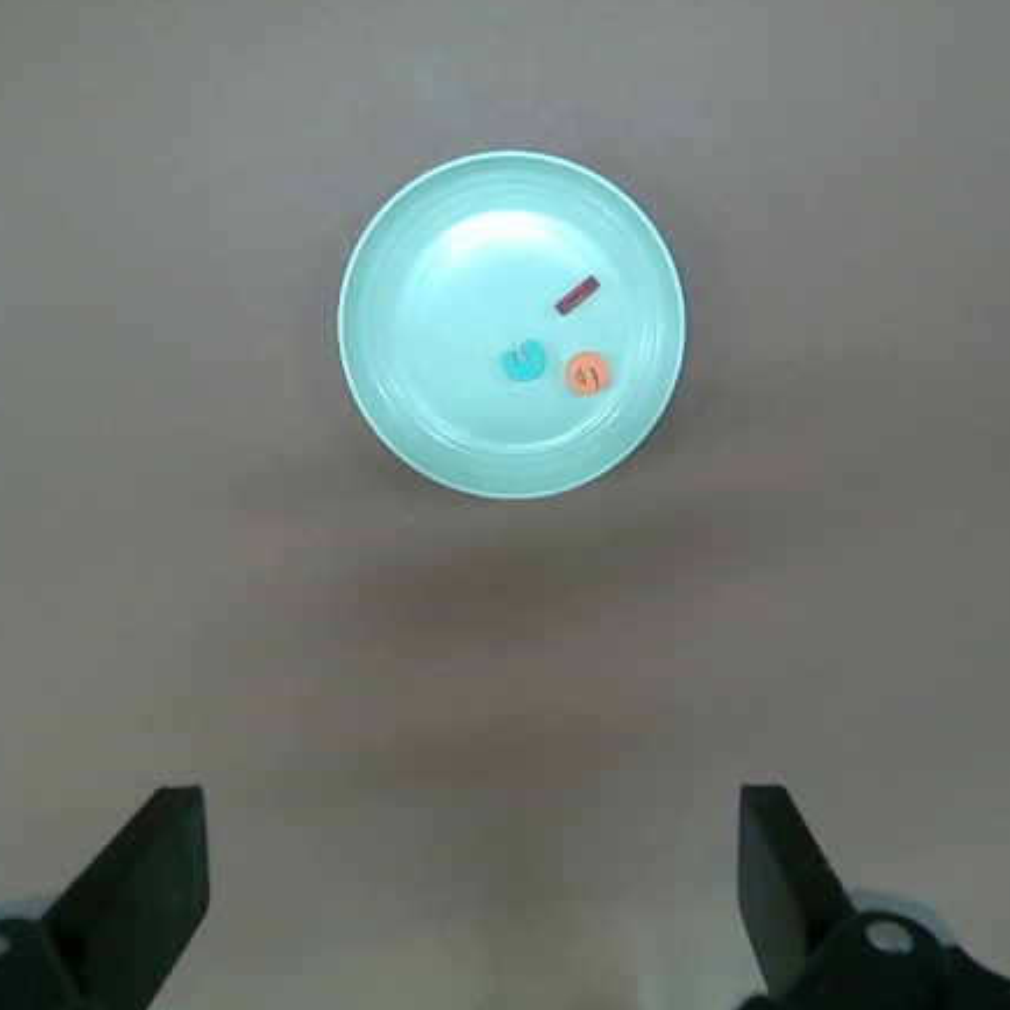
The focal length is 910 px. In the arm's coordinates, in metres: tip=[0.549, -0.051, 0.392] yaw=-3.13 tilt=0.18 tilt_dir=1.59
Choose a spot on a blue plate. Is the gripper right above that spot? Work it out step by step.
Blue plate: pixel (503, 394)
Where the gripper would land: (514, 396)
Error right in the image ≈ -0.006 m
Error up in the image ≈ 0.001 m
Image right, in the arm's axes = (cos(yaw), sin(yaw)) = (cos(-3.13), sin(-3.13)) = (-1.000, -0.012)
Image up, in the arm's axes = (-sin(yaw), cos(yaw)) = (0.012, -1.000)
Move = error right × image right + error up × image up = -0.006 × (-1.000, -0.012) + 0.001 × (0.012, -1.000) = (0.006, -0.001) m
New position = tip + move = (0.549, -0.051) + (0.006, -0.001) = (0.555, -0.052) m
Length of the move = √(0.006² + (-0.001)²) = 0.006 m
Lined up (within 0.02 m)? 0.006 < 0.02, so yes
